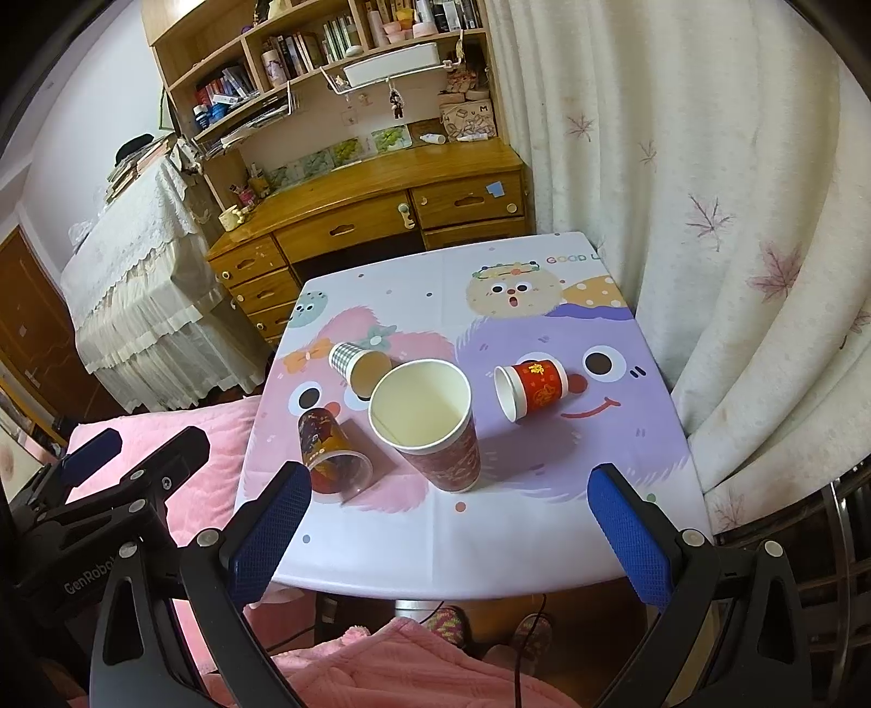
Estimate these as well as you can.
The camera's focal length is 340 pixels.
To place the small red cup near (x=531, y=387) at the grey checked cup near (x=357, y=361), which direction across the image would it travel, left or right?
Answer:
left
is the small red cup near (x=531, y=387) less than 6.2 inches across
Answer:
yes
